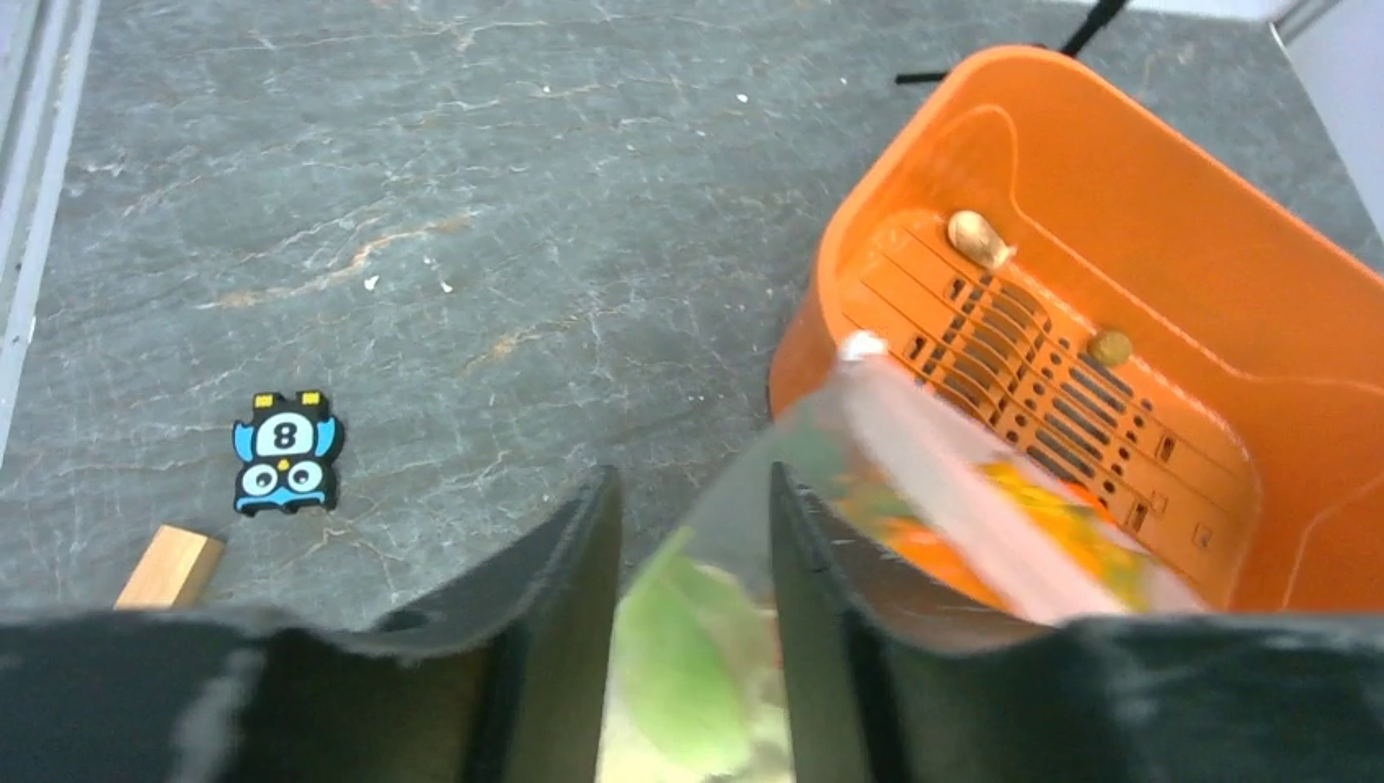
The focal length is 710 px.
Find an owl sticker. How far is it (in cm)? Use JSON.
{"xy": [291, 439], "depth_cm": 39.7}
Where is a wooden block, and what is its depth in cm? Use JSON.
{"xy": [170, 578], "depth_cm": 35.7}
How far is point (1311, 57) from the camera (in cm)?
77.4
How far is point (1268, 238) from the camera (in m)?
0.42
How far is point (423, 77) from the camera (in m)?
0.52
